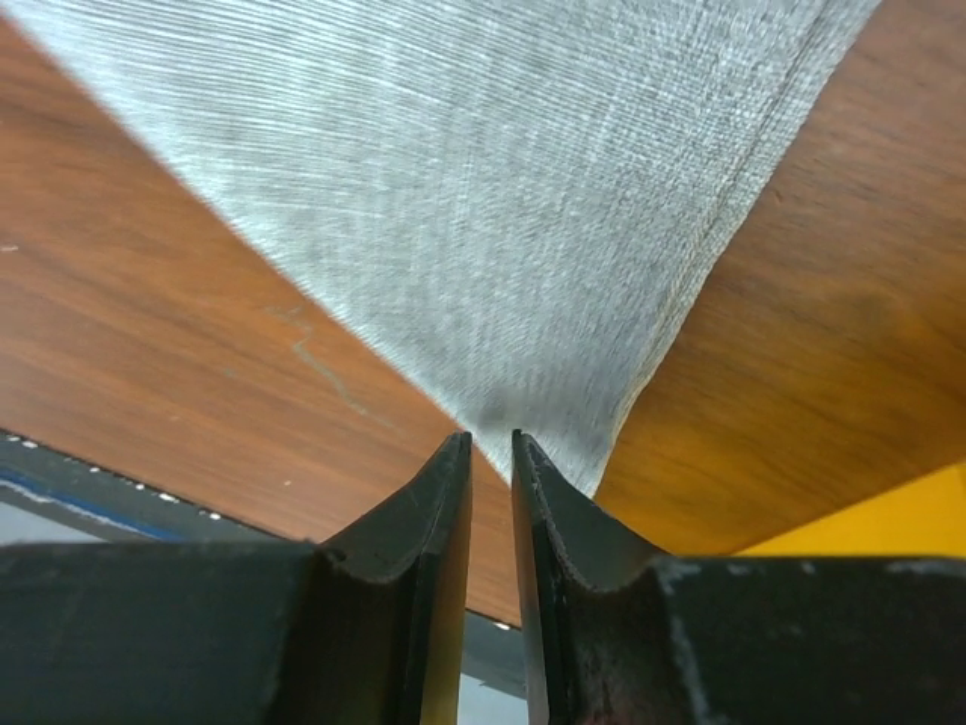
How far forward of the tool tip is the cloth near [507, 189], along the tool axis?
1.1 centimeters.

